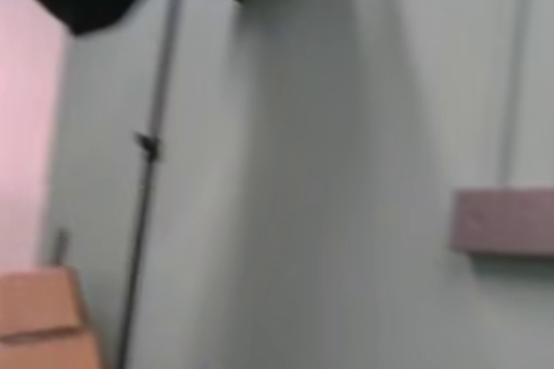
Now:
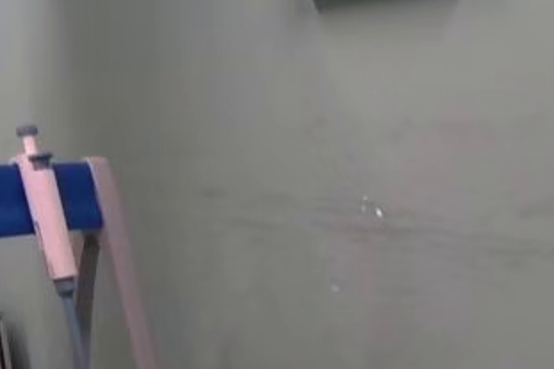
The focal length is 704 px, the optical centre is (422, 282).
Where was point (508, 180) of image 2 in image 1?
out of view
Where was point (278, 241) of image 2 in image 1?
out of view
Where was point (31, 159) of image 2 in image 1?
out of view
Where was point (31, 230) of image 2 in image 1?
out of view
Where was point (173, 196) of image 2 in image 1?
out of view
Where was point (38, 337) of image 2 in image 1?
out of view
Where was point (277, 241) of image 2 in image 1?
out of view
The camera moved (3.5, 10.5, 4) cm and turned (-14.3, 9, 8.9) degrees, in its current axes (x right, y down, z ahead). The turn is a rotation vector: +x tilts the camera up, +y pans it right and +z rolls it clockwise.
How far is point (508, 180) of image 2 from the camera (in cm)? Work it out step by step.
In image 1: out of view, so can't triangulate
Depth ≈ 80.3 cm
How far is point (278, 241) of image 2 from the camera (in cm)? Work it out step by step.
In image 1: out of view, so can't triangulate
Depth ≈ 104.8 cm
